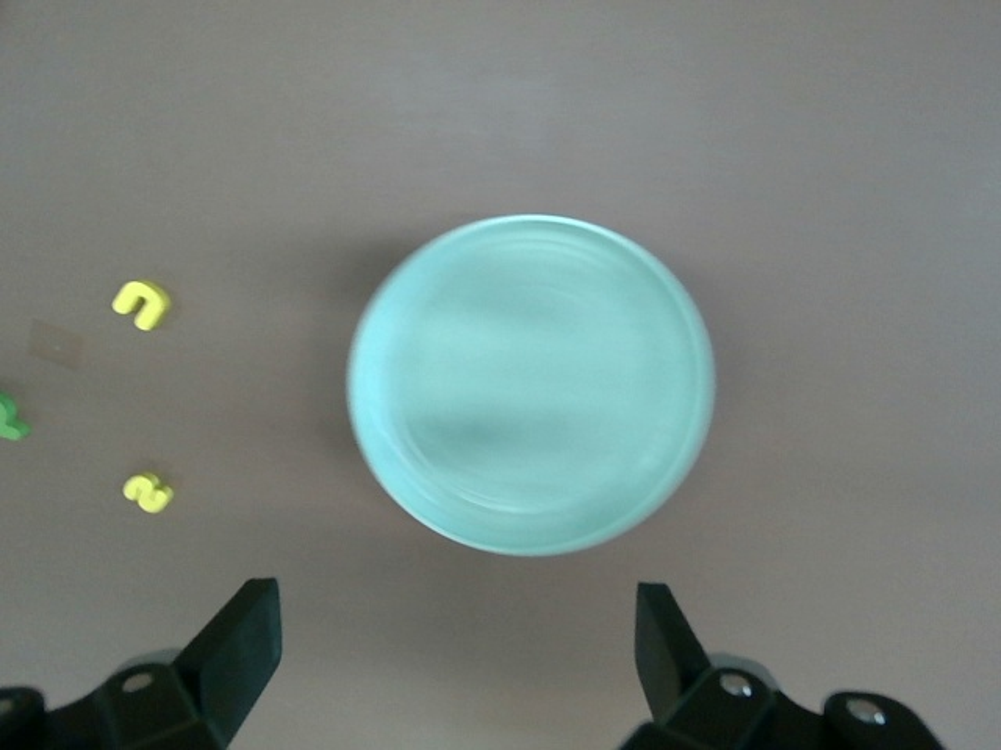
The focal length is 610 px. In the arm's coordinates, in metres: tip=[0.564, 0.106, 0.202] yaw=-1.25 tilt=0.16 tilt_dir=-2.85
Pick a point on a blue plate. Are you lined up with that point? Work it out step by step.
Blue plate: pixel (529, 371)
Where the gripper would land: (483, 387)
Error right in the picture: about 0.027 m
Error up in the picture: about 0.010 m
Picture right, in the arm's axes = (cos(yaw), sin(yaw)) = (cos(-1.25), sin(-1.25)) = (0.315, -0.949)
Picture up, in the arm's axes = (-sin(yaw), cos(yaw)) = (0.949, 0.315)
Move = error right * picture right + error up * picture up = 0.027 * (0.315, -0.949) + 0.010 * (0.949, 0.315) = (0.018, -0.022) m
Goal = tip + move = (0.564, 0.106) + (0.018, -0.022) = (0.582, 0.084) m
Length of the move = sqrt(0.018^2 + (-0.022)^2) = 0.028 m
Lined up (within 0.02 m)? 0.028 >= 0.02, so no
